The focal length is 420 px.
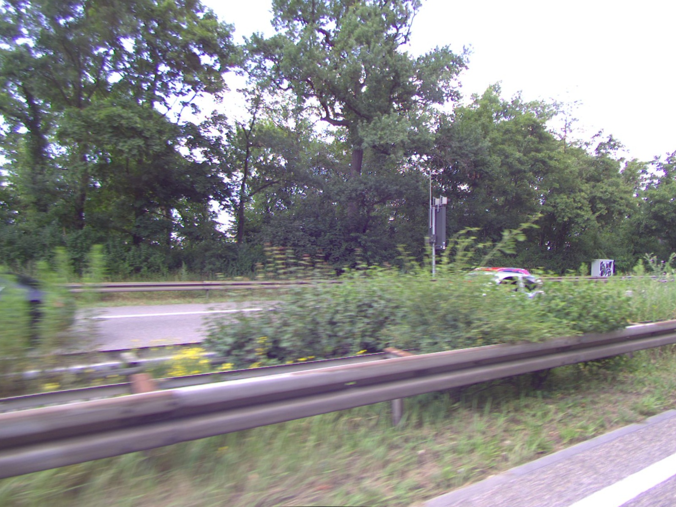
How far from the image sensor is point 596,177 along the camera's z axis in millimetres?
33198

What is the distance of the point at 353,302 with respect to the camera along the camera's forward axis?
495 cm

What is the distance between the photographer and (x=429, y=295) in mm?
4230

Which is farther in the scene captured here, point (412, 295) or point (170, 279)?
point (170, 279)

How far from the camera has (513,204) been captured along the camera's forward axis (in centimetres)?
3120

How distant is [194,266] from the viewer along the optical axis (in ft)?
65.9

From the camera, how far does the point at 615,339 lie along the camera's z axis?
4935 millimetres

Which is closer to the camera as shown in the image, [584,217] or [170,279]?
[170,279]

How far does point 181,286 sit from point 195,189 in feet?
16.2

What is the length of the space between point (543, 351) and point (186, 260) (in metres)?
18.9

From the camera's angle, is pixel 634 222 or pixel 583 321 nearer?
pixel 583 321

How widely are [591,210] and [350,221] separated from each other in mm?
17816

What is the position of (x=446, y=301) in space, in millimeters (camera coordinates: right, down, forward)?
(1053, 449, 4086)

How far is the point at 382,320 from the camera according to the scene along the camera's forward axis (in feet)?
15.8

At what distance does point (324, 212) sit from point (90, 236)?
11.7 m

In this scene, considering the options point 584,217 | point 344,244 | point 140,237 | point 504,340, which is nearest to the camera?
point 504,340

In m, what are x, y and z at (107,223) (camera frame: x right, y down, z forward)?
(-10.02, -1.26, 17.85)

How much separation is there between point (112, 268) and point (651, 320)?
18.2 m

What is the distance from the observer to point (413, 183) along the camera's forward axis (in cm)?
2223

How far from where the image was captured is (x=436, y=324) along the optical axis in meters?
3.91

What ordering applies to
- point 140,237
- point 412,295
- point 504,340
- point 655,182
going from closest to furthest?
point 504,340
point 412,295
point 140,237
point 655,182

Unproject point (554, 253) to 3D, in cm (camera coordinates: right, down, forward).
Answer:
(1684, 0, 3282)

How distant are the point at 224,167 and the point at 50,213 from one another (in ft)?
26.5
